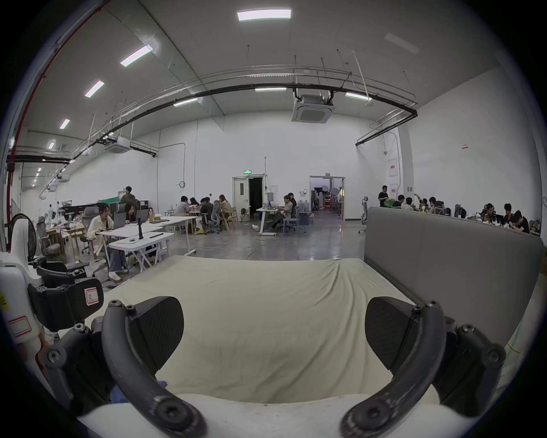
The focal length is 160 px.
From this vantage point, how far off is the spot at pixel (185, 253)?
2.973 m
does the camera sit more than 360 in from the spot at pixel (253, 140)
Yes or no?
no
